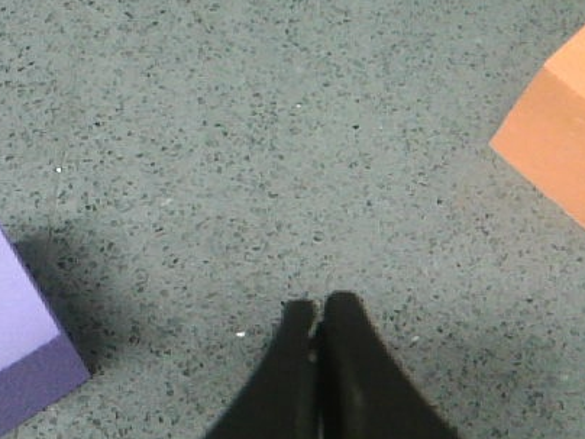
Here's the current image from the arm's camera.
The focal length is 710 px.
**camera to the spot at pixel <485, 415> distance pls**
27 centimeters

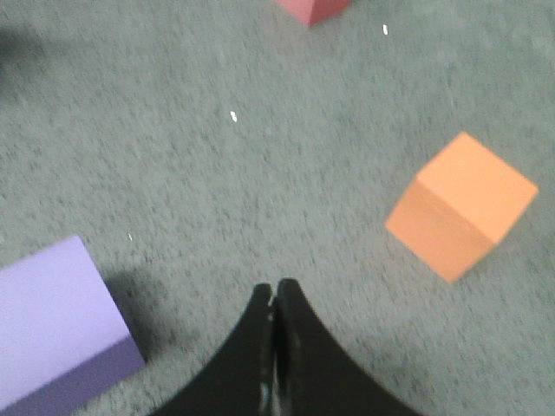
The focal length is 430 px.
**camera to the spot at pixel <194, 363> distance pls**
25 centimeters

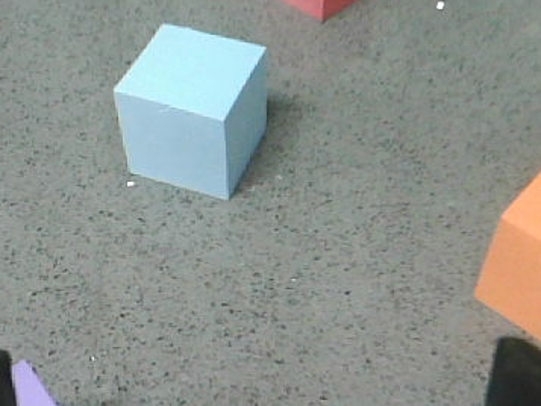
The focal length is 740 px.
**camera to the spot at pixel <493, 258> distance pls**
34 centimeters

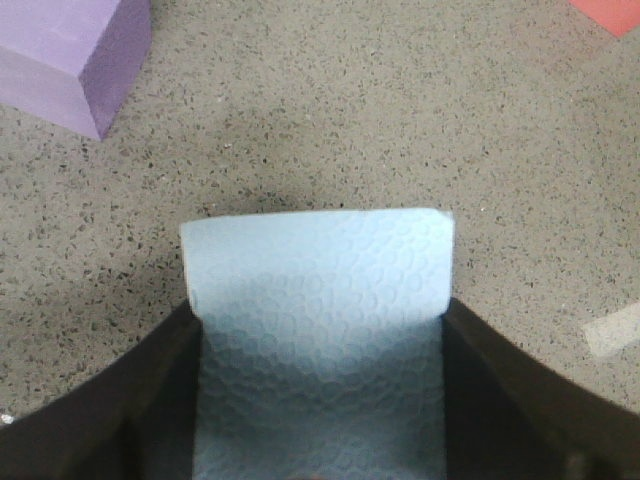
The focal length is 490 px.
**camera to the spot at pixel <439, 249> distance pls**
11 centimeters

